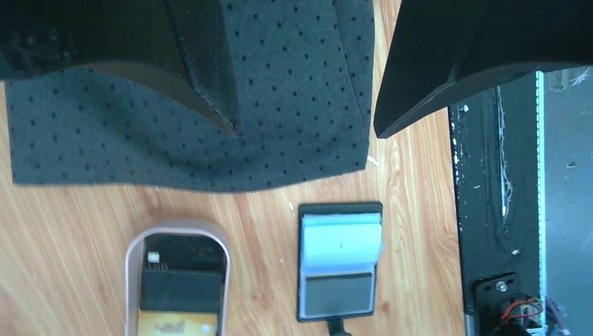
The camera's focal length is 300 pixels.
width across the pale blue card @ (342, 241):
98 millimeters
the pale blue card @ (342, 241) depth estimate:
358 millimeters
